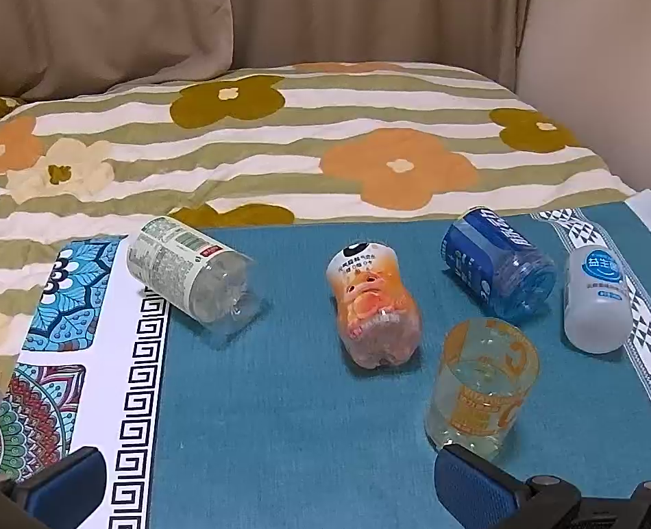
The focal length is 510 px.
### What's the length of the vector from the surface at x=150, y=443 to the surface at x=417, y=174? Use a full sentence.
The distance separating the surface at x=150, y=443 and the surface at x=417, y=174 is roughly 73.8 centimetres.

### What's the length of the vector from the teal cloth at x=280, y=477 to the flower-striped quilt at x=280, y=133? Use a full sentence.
The distance separating the teal cloth at x=280, y=477 and the flower-striped quilt at x=280, y=133 is roughly 83.4 centimetres.

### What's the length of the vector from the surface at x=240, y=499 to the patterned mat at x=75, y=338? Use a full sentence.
The distance separating the surface at x=240, y=499 and the patterned mat at x=75, y=338 is roughly 20.4 centimetres.

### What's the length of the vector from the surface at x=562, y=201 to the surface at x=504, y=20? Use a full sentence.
The distance separating the surface at x=562, y=201 and the surface at x=504, y=20 is roughly 86.1 centimetres.

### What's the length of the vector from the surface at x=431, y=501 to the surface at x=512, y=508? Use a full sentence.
The distance separating the surface at x=431, y=501 and the surface at x=512, y=508 is roughly 22.3 centimetres.

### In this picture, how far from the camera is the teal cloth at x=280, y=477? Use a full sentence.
The teal cloth at x=280, y=477 lies at roughly 30.6 centimetres from the camera.

